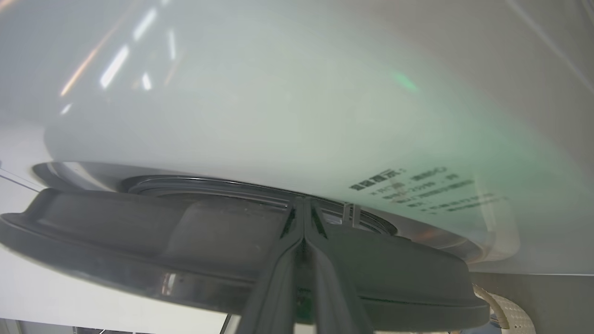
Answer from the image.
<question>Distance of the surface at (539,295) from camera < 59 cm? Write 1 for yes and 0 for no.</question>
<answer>1</answer>
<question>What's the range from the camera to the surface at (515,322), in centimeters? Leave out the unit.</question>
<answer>31.0</answer>
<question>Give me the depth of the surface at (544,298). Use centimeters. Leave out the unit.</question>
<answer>35.5</answer>
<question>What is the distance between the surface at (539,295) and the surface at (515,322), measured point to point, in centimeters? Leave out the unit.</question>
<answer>10.7</answer>
